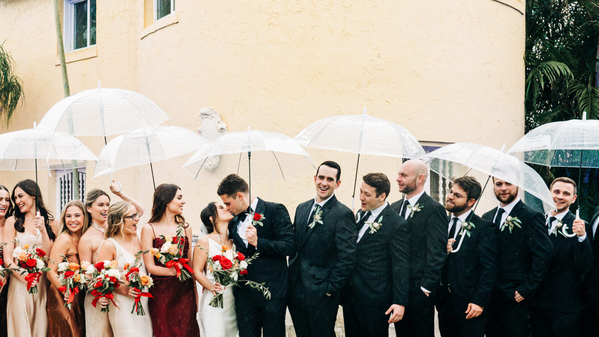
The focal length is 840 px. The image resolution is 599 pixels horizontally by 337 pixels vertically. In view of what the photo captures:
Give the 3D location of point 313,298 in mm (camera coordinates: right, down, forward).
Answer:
(112, 1110, 7301)

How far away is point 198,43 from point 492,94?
177 inches

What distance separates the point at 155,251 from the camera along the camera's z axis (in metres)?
7.24

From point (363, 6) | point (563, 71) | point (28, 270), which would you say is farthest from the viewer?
point (563, 71)

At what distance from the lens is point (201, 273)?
24.3ft

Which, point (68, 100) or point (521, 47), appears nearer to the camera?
point (68, 100)

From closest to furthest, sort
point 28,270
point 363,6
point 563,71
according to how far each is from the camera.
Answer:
point 28,270, point 363,6, point 563,71

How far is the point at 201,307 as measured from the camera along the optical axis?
765cm

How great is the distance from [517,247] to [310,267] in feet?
5.85

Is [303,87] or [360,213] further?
[303,87]

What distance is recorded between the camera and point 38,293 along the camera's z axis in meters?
7.49

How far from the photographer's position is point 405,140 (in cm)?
790

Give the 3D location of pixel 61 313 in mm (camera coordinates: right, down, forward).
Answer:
(-2155, 1312, 7598)

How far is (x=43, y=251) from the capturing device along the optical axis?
7364 mm

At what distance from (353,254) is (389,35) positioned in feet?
17.3

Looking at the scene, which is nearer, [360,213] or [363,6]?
[360,213]

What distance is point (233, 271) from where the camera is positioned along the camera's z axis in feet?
23.7

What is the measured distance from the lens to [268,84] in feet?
39.3

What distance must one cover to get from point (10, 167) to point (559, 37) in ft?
33.0

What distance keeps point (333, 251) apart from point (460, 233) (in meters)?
1.13

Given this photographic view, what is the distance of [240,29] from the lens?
12.2 m

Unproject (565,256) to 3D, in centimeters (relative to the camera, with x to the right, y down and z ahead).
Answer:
(229, 75, 743)

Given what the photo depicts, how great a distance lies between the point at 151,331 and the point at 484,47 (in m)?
7.24
